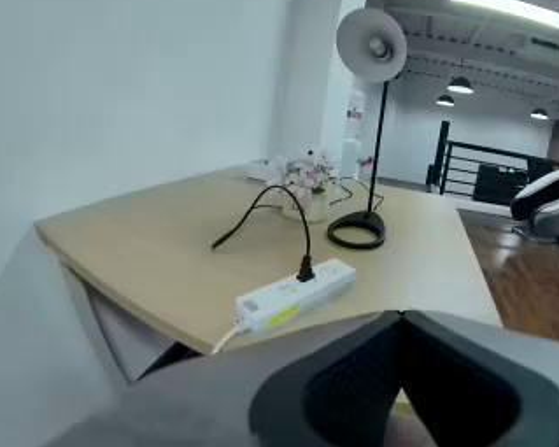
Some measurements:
Please tell me the depth of point (244, 111) as seen from the camera. Measure in cm. Round it. Spell it out.
Answer:
one hundred sixteen centimetres
which is deeper point (545, 41) or the strip @ (298, 291)
Answer:
point (545, 41)
Guess how far point (214, 85) is from the lens. Measure in cm. Round it. Spell it out.
Answer:
ninety-five centimetres
I need to know if point (151, 267) is closer than 95 centimetres to the camera.
Answer:
yes
Which is further off, point (226, 204) or point (351, 307)?
Answer:
point (226, 204)
